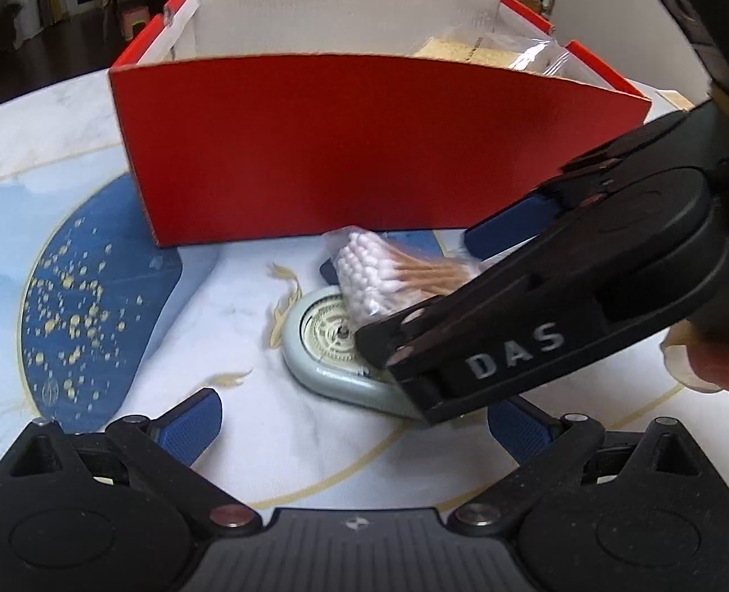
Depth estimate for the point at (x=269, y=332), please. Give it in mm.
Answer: Somewhere near 193 mm.
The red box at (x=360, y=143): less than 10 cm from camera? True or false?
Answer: false
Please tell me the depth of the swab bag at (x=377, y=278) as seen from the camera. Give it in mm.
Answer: Depth: 166 mm.
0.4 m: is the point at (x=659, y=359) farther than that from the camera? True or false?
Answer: false
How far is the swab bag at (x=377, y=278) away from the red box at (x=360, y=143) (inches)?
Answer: About 2.6 in apart.
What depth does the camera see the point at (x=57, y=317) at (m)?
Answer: It's 0.180 m away.
